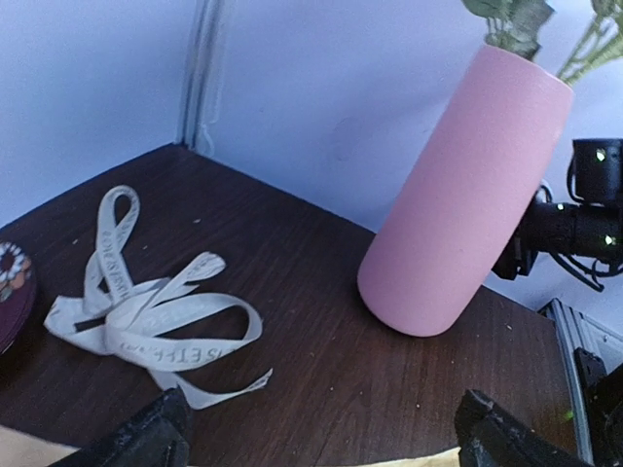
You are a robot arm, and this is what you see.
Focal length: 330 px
Of pixel 217,270 and pixel 198,205, nearest the camera position is pixel 217,270.
In this image, the depth of pixel 376,76 is roughly 41.6 centimeters.
The Euclidean distance from pixel 526,214 to pixel 217,270 measures 32.4 centimeters.
The actual distance between pixel 139,149 and pixel 376,76 is close to 38.0 centimeters.
